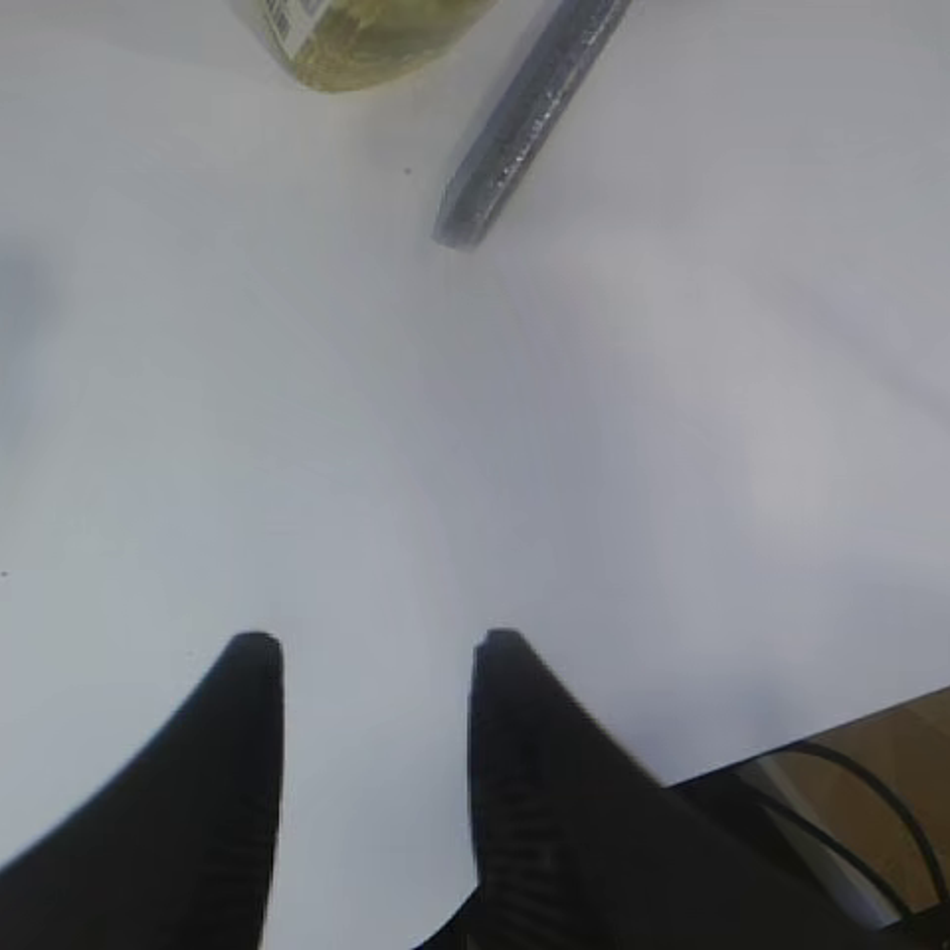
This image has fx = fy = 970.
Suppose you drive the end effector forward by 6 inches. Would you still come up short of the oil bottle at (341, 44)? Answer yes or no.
yes
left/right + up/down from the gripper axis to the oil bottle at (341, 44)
left by 0.4 inches; up by 3.1 inches
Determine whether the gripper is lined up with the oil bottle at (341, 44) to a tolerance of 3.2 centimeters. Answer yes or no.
no
